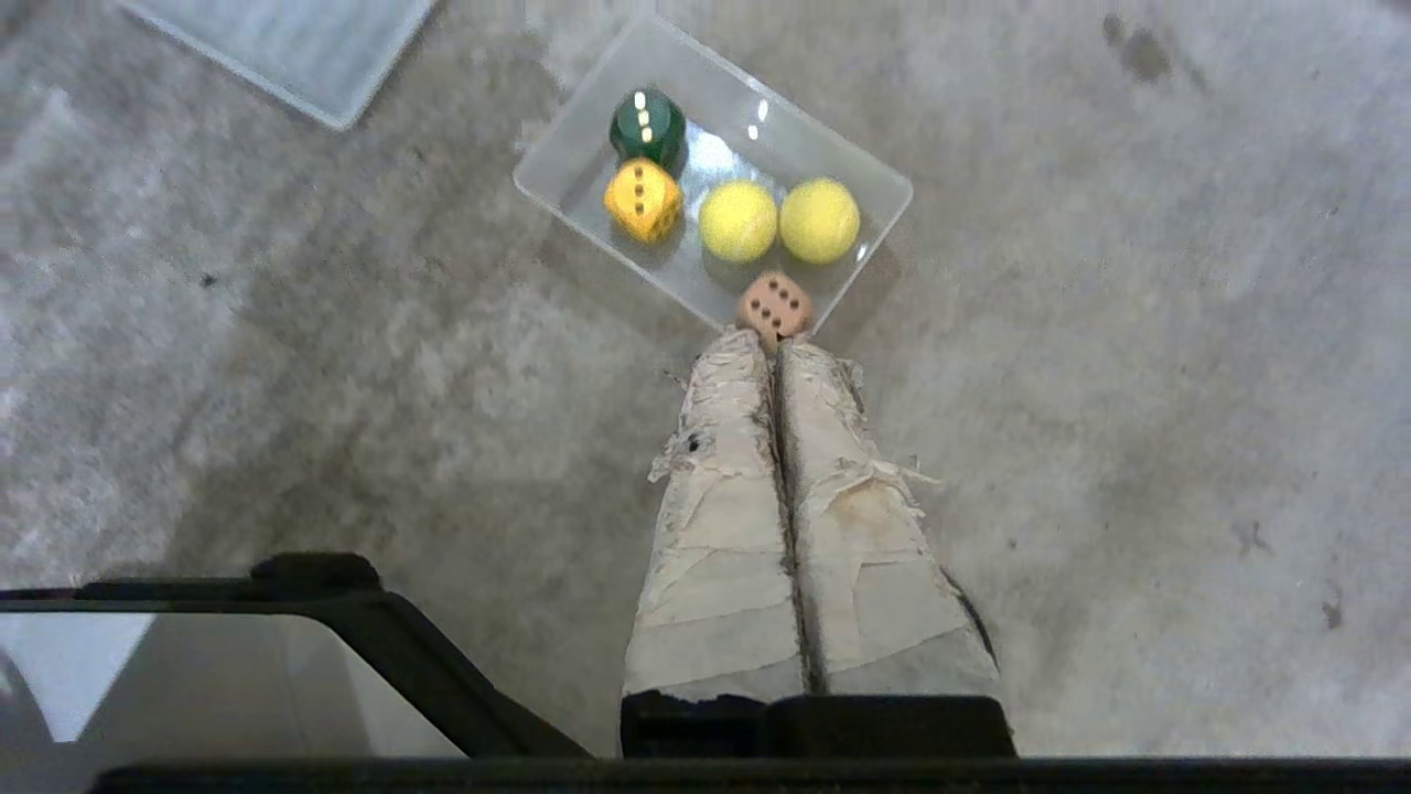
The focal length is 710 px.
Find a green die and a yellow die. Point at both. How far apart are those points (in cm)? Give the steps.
Green die: pixel (648, 119), depth ≈ 57.4 cm
Yellow die: pixel (644, 194), depth ≈ 57.1 cm
Difference in the image plane ≈ 6.2 cm
Depth difference = 57.4 - 57.1 = 0.3 cm
Total distance = sqrt(difference in the image plane^2 + depth difference^2) = sqrt(6.2^2 + 0.3^2) = 6.2 cm
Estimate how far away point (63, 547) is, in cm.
62.0
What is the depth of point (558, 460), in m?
0.606
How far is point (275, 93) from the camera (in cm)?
65.1
